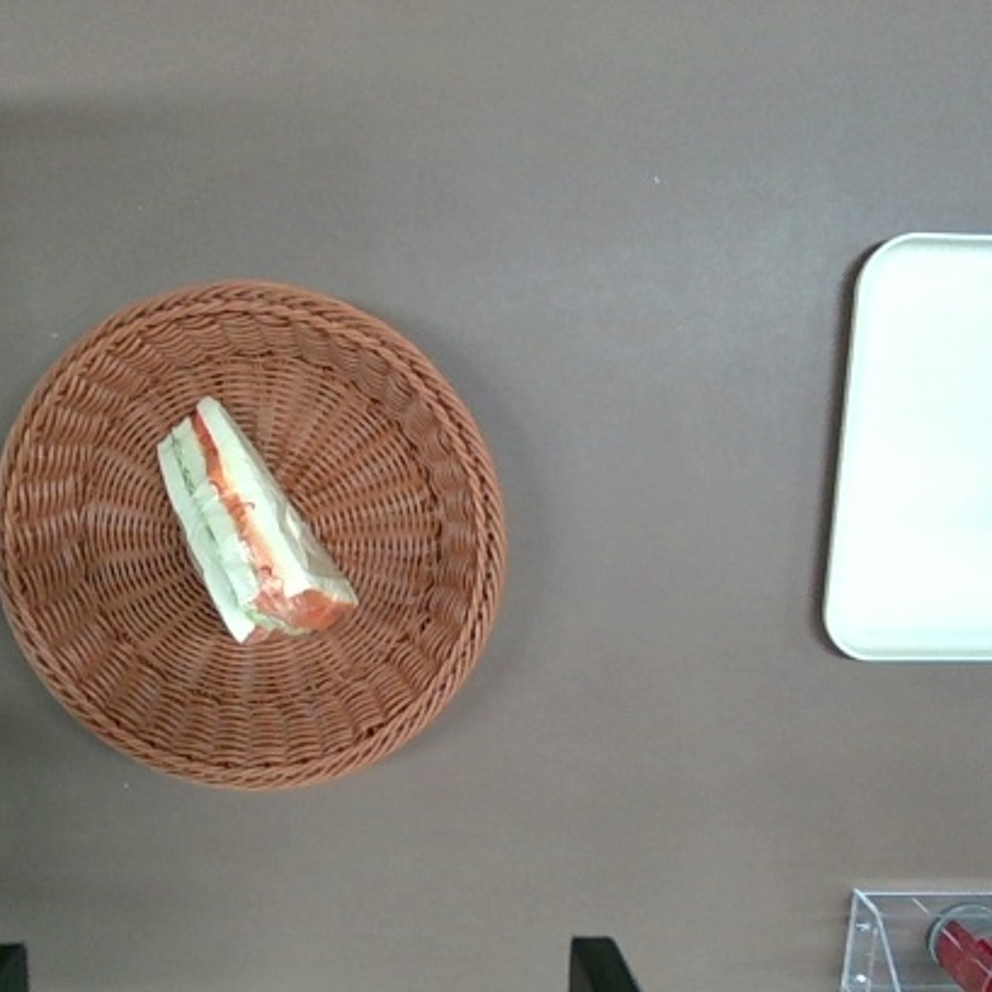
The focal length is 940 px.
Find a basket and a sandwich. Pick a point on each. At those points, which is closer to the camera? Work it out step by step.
Basket: at (90, 612), depth ≈ 57.9 cm
Sandwich: at (248, 527), depth ≈ 49.5 cm
Compare the depths: 49.5 < 57.9
Answer: sandwich
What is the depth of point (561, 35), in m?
0.54
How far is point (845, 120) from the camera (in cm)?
55.4
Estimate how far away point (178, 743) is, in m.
0.58
